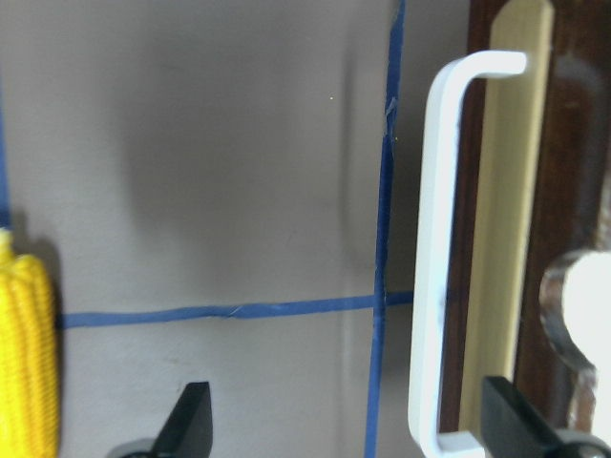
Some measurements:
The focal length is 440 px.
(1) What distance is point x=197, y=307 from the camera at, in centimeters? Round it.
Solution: 30 cm
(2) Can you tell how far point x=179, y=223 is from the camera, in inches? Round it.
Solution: 11 in
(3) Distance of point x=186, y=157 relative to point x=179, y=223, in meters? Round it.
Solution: 0.04 m
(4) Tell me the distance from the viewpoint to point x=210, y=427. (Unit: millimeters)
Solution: 146 mm
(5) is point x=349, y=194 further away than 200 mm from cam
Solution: yes
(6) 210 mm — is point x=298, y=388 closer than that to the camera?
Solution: no
